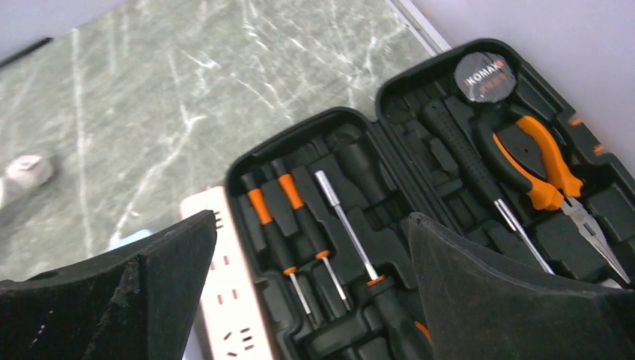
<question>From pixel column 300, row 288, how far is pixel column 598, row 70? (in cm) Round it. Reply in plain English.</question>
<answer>From pixel column 300, row 288 to pixel column 598, row 70 it is 28 centimeters.</answer>
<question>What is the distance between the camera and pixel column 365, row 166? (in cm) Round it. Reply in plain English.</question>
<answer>The distance from the camera to pixel column 365, row 166 is 29 centimeters.</answer>
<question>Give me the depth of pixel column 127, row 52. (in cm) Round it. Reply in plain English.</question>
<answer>Measured from the camera, pixel column 127, row 52 is 37 centimeters away.</answer>
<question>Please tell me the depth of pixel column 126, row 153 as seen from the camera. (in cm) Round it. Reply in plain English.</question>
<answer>The camera is separated from pixel column 126, row 153 by 34 centimeters.</answer>
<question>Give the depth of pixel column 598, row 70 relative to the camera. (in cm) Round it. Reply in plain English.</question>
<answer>From the viewpoint of this photo, pixel column 598, row 70 is 24 centimeters away.</answer>
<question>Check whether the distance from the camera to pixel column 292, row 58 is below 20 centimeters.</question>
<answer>No</answer>
